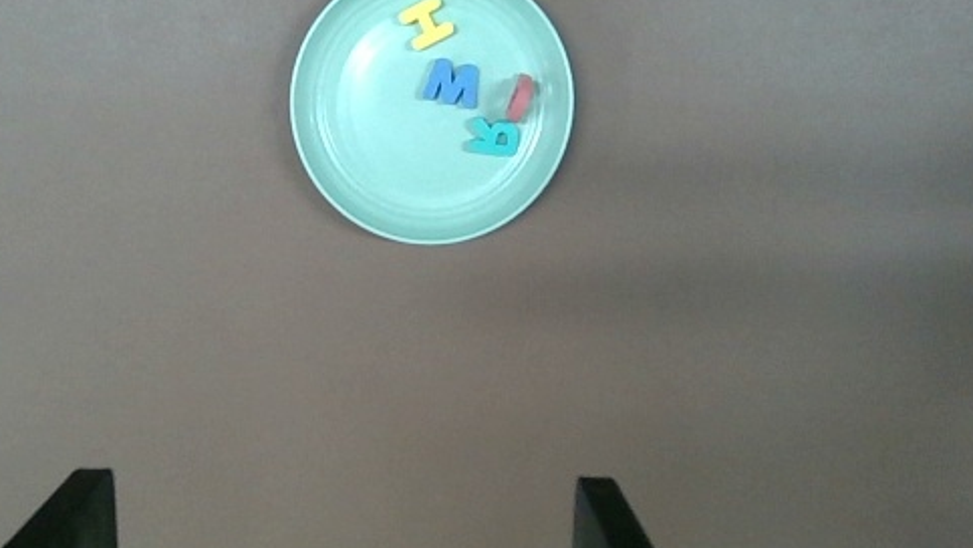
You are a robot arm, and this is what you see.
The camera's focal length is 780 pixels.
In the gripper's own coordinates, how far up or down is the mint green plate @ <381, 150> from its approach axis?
0.077 metres up
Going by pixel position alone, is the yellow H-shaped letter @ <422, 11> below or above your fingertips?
above
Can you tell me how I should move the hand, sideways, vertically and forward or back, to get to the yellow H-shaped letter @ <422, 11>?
0.029 metres to the right, 0.176 metres up and 0.409 metres forward
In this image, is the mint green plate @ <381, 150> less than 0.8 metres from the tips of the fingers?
yes
